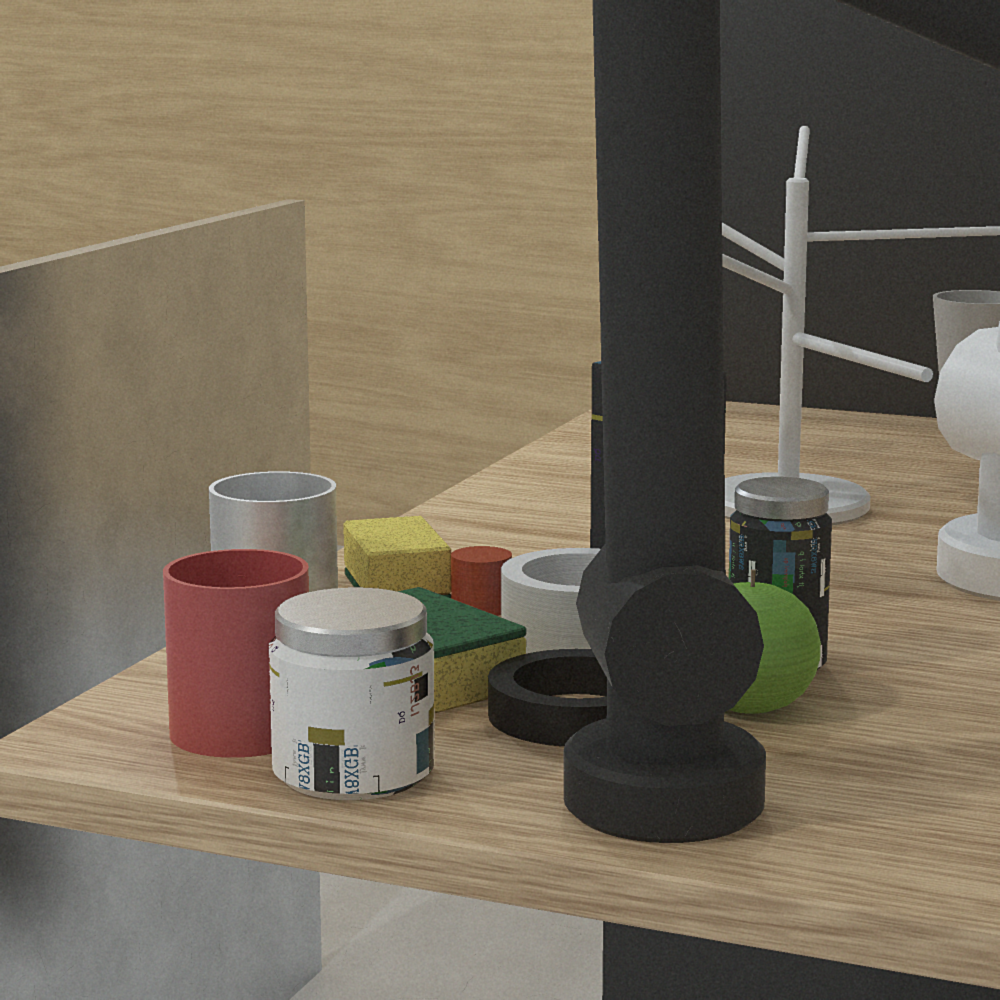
Input: How distant is the mug at pixel (224, 646) from the cylinder at pixel (478, 576) in metres? Leave out the unit.
Output: 0.30
Input: What's the distance from my viewpoint to the jar at pixel (352, 693) in metres? Leave out the unit.
Output: 1.17
Input: If you measured from the camera, would the mug at pixel (224, 646) or the sponge at pixel (396, 555) be closer?
Output: mug
Input: Give me the range from the camera to the cylinder at pixel (478, 576). (in metres) Leave out the unit.
Output: 1.50
Input: Does the camera see the spot at pixel (798, 982) from a shorter distance than the spot at pixel (241, 71)? (Y/N)
Output: Y
Input: What distance is the spot at pixel (462, 189) from the camera at in metres? Leave out the unit.
Output: 3.99
Input: Need to know the nearer one: the spot at pixel (675, 938) or the spot at pixel (584, 626).
Output: spot at pixel (584, 626)
